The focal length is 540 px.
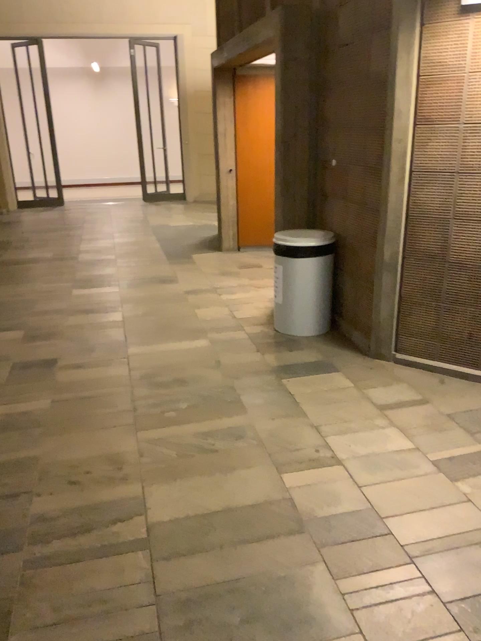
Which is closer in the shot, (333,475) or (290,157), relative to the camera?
(333,475)

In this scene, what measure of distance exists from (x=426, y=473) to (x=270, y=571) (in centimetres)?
90

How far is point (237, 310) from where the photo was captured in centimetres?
451

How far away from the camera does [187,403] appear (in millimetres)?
3057

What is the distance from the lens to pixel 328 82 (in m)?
3.90

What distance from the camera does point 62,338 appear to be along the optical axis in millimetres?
4023

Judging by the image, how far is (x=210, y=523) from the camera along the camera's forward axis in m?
2.10

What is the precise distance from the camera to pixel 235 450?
2.59 meters

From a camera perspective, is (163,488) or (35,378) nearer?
(163,488)

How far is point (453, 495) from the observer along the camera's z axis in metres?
2.23

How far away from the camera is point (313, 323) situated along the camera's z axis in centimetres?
396

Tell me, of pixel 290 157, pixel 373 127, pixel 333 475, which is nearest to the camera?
pixel 333 475

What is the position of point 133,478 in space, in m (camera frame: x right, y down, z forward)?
(-0.48, 0.74, 2.39)

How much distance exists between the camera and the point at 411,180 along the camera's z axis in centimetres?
311

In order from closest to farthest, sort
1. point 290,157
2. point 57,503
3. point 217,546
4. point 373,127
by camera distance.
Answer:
point 217,546
point 57,503
point 373,127
point 290,157

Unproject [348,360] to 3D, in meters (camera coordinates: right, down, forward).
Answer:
(0.72, 0.31, 3.55)

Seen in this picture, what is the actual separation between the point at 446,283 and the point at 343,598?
1986 millimetres

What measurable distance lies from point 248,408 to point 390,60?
212 cm

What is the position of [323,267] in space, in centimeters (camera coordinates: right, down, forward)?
(61, -33, 387)

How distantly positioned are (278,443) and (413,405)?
838mm

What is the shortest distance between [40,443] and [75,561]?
34.5 inches

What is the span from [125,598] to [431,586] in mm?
1024

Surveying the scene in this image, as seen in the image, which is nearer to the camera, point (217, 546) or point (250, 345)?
point (217, 546)
